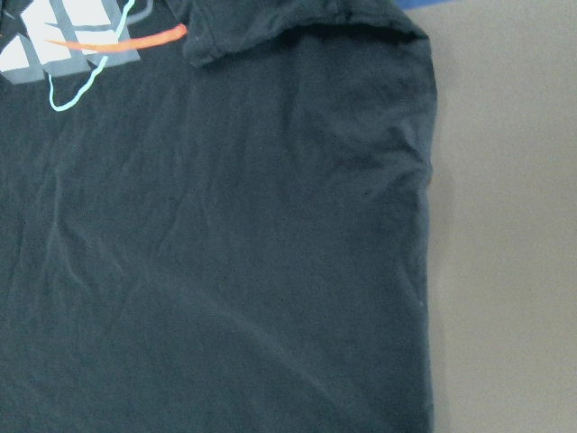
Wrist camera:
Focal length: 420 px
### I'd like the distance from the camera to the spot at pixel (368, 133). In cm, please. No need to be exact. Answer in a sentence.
In this image, the depth of the spot at pixel (368, 133) is roughly 25 cm.

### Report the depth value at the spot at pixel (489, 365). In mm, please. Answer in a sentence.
The spot at pixel (489, 365) is at a depth of 240 mm.

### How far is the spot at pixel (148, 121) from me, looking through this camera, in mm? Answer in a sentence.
The camera is separated from the spot at pixel (148, 121) by 314 mm.

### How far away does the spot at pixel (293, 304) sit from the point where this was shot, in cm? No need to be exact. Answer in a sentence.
The depth of the spot at pixel (293, 304) is 27 cm.

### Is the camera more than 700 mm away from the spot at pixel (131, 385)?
no

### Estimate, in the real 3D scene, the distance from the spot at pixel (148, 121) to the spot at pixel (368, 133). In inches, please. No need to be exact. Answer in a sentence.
The straight-line distance between the spot at pixel (148, 121) and the spot at pixel (368, 133) is 7 in.

